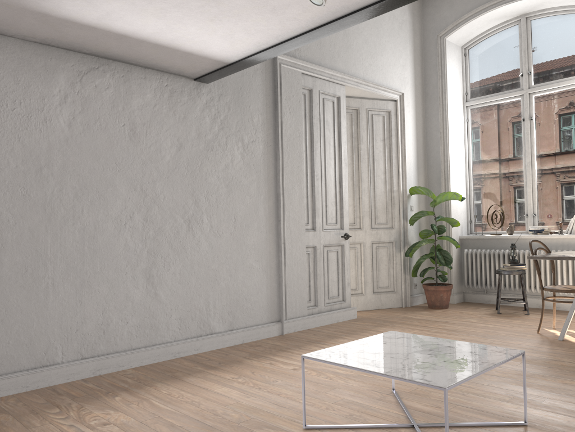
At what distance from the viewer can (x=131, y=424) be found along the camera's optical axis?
2792 millimetres

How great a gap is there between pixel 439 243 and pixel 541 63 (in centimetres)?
274

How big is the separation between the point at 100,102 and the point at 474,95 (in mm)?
5462

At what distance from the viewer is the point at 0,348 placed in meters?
3.37

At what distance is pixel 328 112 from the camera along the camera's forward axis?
5861mm

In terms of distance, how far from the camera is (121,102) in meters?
4.03

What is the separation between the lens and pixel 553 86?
6.46 metres

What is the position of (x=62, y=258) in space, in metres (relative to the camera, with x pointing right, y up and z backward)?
(-1.66, -0.28, -3.67)

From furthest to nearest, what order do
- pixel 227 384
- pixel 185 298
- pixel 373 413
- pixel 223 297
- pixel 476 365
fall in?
pixel 223 297 > pixel 185 298 > pixel 227 384 > pixel 373 413 > pixel 476 365

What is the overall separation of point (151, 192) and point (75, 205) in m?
0.65

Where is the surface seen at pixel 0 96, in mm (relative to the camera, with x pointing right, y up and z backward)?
(-1973, 849, -3421)

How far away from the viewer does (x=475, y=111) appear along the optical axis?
7276 millimetres

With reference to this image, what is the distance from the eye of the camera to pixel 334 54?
19.4ft

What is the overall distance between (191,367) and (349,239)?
311cm

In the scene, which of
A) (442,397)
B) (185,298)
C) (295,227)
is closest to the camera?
(442,397)

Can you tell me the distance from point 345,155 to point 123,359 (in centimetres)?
344

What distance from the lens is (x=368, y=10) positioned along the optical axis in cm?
316

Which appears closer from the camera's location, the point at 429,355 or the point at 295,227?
the point at 429,355

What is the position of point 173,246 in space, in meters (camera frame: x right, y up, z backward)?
(-0.99, -0.22, -4.32)

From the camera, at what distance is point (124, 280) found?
4.00 m

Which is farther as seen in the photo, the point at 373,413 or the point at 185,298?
the point at 185,298

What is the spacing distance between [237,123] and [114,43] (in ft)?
4.90

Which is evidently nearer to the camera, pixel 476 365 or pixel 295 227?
pixel 476 365
